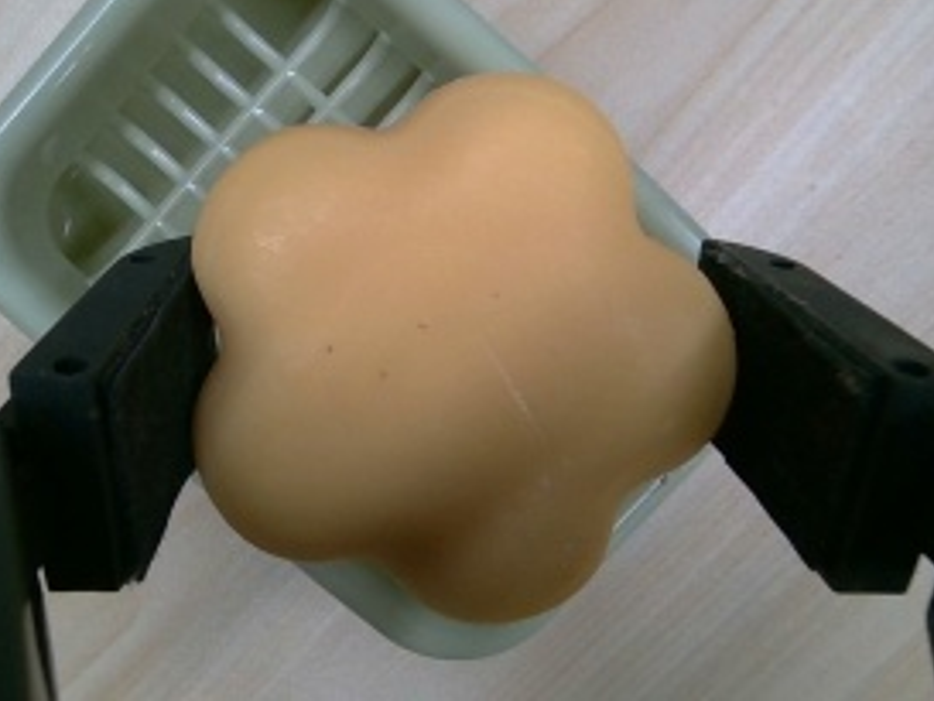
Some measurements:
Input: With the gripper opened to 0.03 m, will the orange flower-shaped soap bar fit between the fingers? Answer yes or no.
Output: no
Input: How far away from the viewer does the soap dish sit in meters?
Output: ~0.133 m
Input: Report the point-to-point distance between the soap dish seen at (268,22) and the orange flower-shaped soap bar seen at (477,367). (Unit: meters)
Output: ~0.084 m
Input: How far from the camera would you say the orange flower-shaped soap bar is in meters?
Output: ~0.079 m
